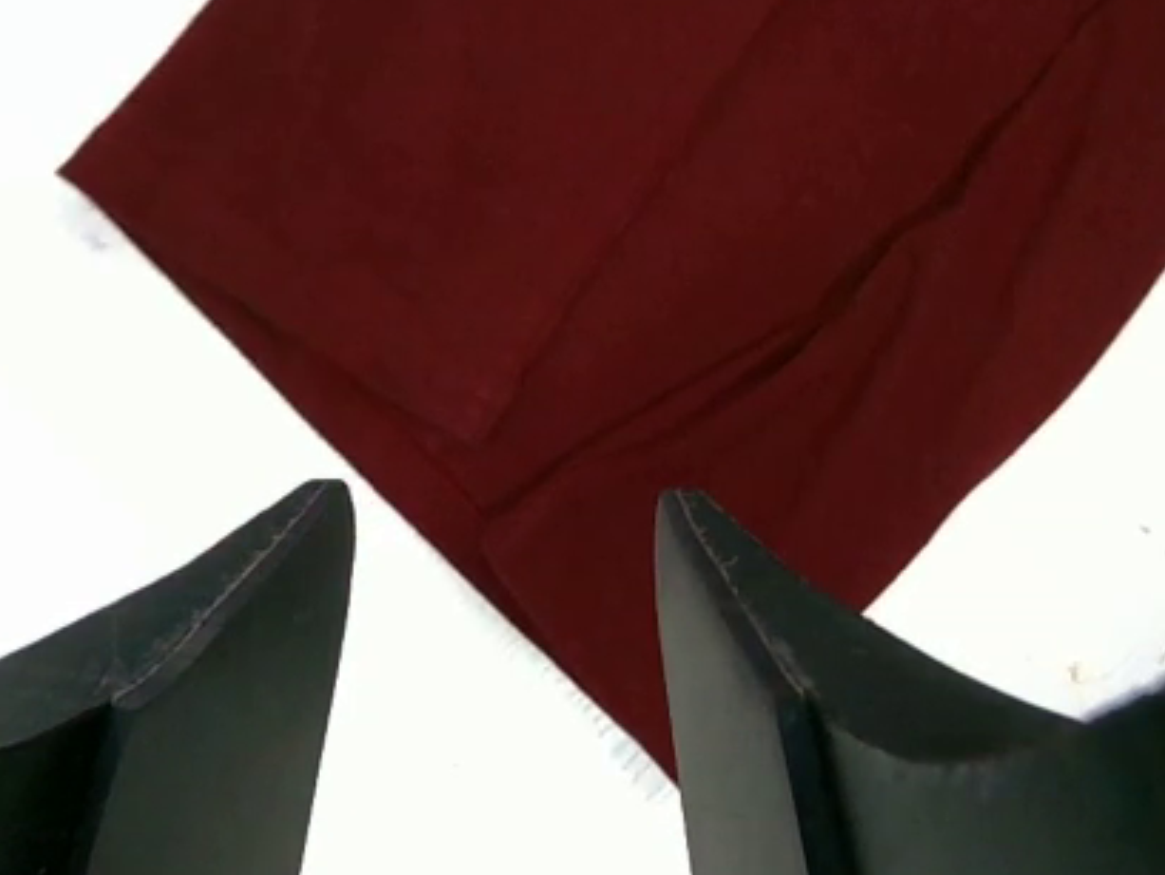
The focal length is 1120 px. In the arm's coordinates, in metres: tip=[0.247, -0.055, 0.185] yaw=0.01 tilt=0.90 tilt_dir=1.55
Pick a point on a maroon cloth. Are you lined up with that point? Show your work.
Maroon cloth: at (736, 86)
Spot straight below the gripper: (503, 450)
Offset right in the image ≈ 0.066 m
Offset up in the image ≈ 0.103 m
Image right, in the arm's axes = (cos(yaw), sin(yaw)) = (cos(0.01), sin(0.01)) = (1.000, 0.010)
Image up, in the arm's axes = (-sin(yaw), cos(yaw)) = (-0.010, 1.000)
Move = offset right × image right + offset up × image up = 0.066 × (1.000, 0.010) + 0.103 × (-0.010, 1.000) = (0.065, 0.104) m
Goal = tip + move = (0.247, -0.055) + (0.065, 0.104) = (0.312, 0.049) m
Distance to move = √(0.065² + 0.104²) = 0.123 m
Lined up (within 0.02 m)? 0.123 ≥ 0.02, so no
